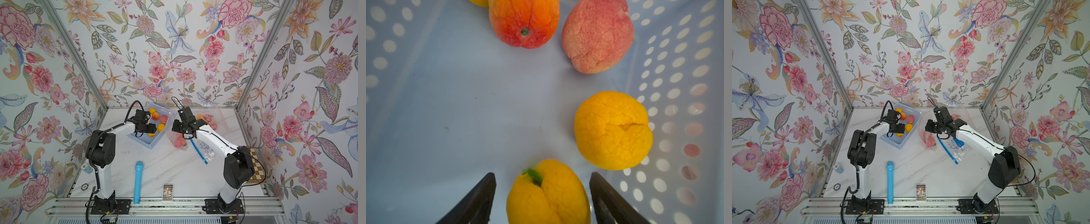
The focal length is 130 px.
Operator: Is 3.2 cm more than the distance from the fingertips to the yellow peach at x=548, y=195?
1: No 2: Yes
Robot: 2
